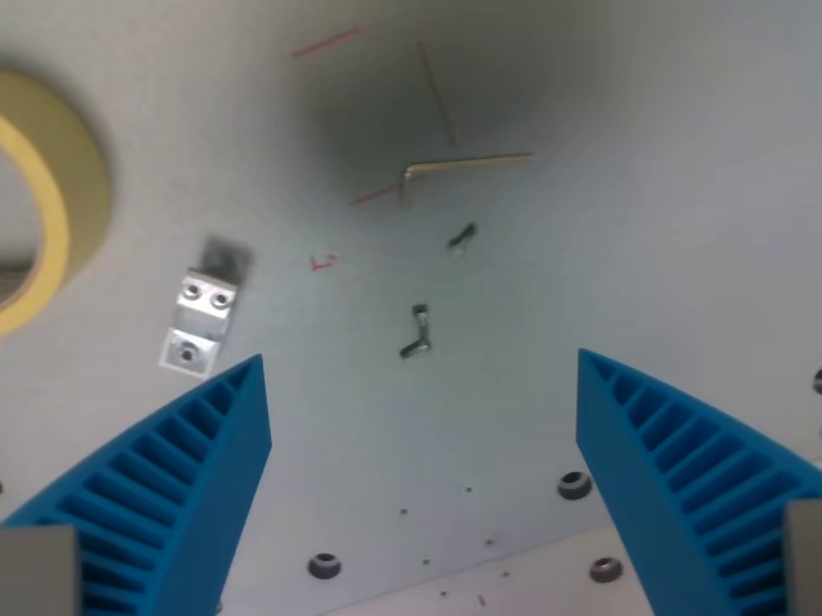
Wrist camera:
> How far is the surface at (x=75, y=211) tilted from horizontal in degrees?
87°
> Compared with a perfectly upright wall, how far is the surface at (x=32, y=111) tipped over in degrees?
1°
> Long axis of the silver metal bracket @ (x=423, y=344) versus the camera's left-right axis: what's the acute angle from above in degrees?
75°
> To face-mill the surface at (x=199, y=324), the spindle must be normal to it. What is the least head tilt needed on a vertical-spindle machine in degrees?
14°
